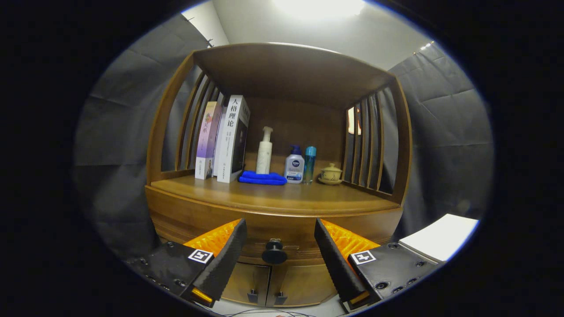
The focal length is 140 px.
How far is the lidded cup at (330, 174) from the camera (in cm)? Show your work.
Real size ~ 7.7 cm
Edges: (319, 174), (341, 174)
Apparent size = 341 - 319 = 22 px
Depth = focal length * real size / apparent size = 140 * 7.7 / 22 = 49.0 cm
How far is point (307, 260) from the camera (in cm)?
20.3
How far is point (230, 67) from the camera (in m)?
0.302
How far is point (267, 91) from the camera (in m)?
0.479
